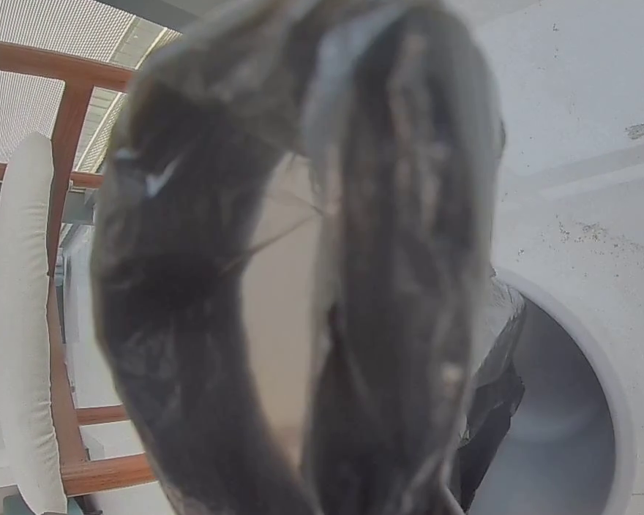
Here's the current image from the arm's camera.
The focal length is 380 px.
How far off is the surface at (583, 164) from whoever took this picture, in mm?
around 347 millimeters

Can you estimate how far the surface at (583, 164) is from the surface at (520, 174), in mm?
around 75 millimeters

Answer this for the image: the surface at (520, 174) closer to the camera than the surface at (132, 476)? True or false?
false

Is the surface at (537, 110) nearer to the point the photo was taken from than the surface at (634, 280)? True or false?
false

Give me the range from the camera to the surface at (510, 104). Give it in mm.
around 410 millimeters

